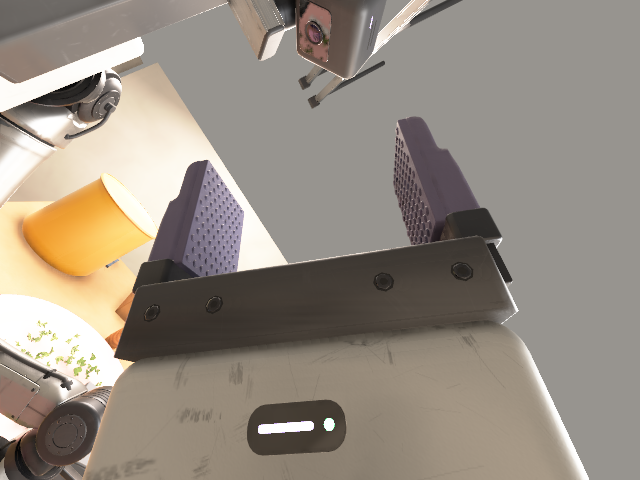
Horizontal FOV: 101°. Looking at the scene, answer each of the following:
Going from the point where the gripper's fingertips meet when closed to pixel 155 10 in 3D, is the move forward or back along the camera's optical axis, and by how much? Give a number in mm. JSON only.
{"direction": "forward", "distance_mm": 140}

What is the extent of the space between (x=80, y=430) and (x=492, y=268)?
1.600 ft

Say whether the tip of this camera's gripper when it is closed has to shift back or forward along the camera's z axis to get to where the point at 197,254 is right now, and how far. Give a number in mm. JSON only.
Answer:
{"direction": "back", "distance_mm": 30}

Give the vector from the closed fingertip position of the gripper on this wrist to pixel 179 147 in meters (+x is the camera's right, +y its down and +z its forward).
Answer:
(-1.290, -0.821, 2.332)

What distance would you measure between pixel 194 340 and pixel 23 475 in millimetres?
483

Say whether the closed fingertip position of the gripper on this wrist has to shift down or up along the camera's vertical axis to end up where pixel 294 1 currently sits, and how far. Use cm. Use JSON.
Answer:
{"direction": "up", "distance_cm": 23.5}

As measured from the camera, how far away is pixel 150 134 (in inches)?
93.07

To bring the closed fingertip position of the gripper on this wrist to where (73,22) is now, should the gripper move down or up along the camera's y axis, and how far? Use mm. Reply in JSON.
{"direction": "up", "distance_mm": 156}

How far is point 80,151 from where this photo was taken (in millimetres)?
2202

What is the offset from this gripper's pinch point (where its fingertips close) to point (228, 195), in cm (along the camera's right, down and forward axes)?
(-3.9, 1.0, 0.3)

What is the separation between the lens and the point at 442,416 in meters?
0.047

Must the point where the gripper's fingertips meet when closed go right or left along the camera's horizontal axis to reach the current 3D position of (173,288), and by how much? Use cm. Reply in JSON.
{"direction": "left", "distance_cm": 3.5}

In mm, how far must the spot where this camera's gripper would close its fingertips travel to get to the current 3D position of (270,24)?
256

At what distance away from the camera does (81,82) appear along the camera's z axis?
36.9 centimetres

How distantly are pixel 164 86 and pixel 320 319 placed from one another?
3004 millimetres

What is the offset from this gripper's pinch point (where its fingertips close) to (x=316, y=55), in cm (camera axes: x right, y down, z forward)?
(0.1, -19.3, 19.8)

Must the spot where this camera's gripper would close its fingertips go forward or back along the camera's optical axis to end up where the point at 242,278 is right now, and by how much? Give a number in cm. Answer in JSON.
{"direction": "back", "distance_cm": 5.6}

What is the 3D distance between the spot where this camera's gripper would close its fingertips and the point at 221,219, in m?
0.046

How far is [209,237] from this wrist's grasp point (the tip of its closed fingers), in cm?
5.4

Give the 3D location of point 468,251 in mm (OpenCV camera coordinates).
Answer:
(35, 3, 63)
